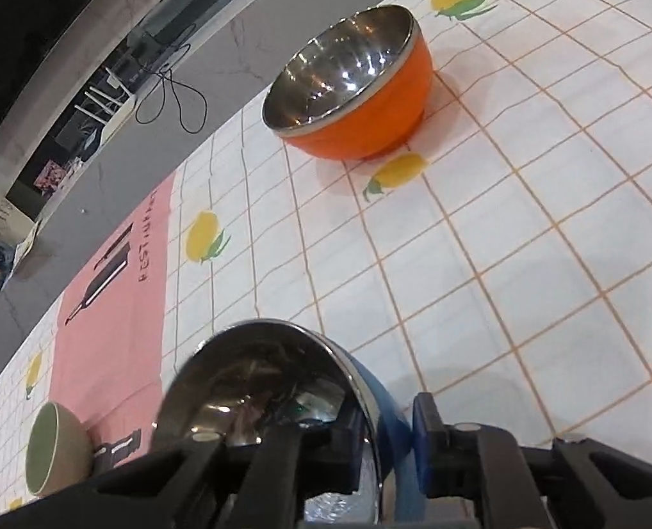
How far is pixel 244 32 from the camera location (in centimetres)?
135.7

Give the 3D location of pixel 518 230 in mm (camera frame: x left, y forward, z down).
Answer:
(-100, 238, -19)

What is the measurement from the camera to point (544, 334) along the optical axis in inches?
7.97

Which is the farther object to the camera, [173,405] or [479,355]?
[479,355]

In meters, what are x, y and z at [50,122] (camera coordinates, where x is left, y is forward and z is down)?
(1.119, 1.647, -0.573)

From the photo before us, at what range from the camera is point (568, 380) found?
0.184 m

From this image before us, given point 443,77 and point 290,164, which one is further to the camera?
point 290,164

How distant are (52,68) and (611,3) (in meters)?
1.825

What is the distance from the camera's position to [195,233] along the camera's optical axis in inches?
18.40

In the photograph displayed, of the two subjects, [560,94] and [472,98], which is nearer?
[560,94]

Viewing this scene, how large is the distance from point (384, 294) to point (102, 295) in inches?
16.97

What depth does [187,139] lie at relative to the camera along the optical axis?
1.559 metres

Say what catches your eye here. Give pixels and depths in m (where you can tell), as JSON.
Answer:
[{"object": "orange steel-lined bowl", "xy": [359, 95], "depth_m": 0.271}, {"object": "grey counter", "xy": [244, 19], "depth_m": 1.325}, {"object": "green bowl", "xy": [56, 447]}]

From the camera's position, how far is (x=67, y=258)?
1802mm

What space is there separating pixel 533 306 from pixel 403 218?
108 millimetres

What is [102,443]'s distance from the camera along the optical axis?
16.08 inches

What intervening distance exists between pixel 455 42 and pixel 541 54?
8.9 centimetres

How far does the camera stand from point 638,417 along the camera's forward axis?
156 mm
